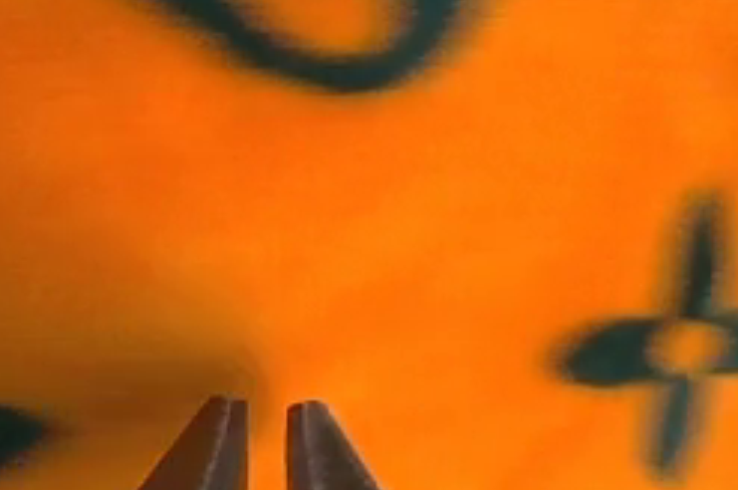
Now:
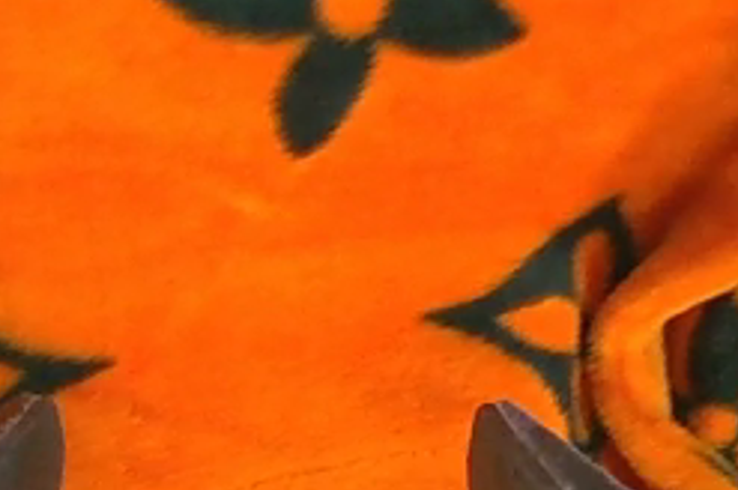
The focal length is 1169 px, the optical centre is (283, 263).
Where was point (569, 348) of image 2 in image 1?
out of view
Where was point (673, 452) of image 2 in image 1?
out of view
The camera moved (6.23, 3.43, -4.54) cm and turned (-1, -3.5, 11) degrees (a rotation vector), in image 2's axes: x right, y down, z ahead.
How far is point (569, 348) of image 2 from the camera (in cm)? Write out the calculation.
Same point in image 1: out of view, so can't triangulate
Depth by eye ≈ 21.3 cm
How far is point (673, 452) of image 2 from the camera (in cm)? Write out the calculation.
Same point in image 1: out of view, so can't triangulate
Depth by eye ≈ 22.3 cm
